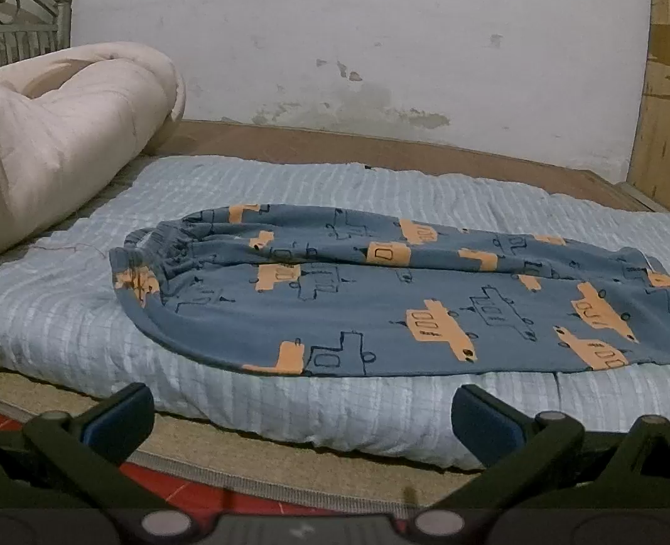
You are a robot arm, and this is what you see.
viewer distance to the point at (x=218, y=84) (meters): 1.656
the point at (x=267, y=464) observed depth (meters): 0.278
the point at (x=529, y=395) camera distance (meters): 0.265
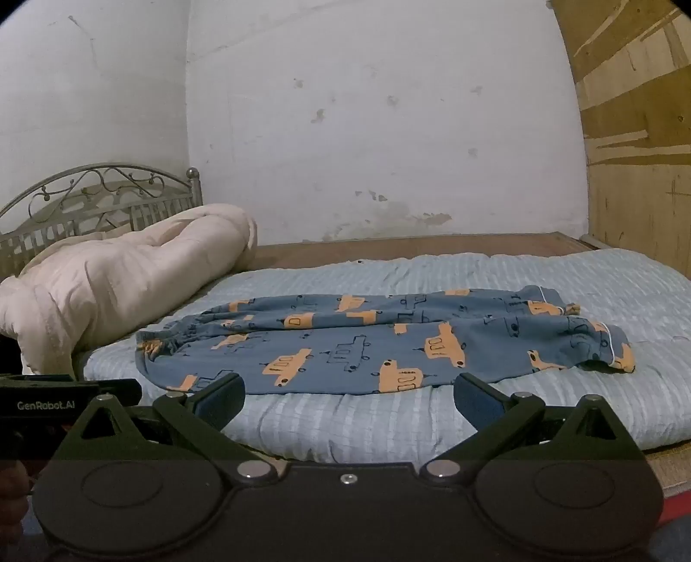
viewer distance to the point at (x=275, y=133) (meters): 1.700
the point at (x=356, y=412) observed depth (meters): 0.253
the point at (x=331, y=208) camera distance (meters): 1.752
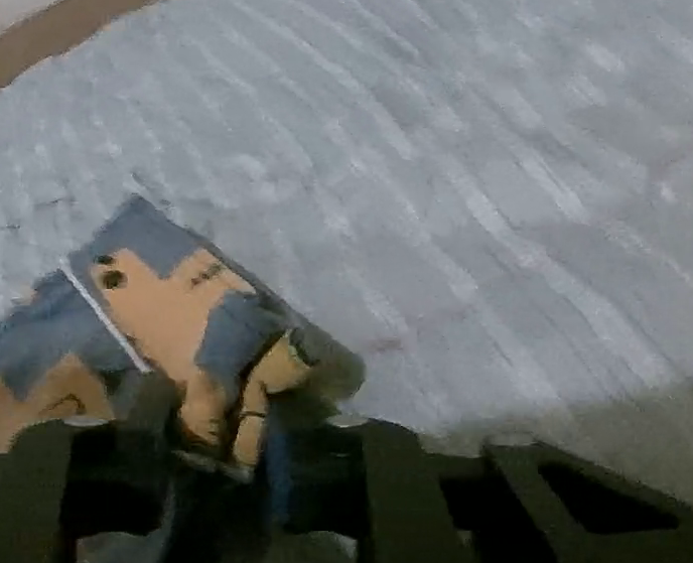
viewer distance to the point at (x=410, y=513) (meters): 0.077
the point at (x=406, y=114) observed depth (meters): 0.261
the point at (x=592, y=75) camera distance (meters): 0.221
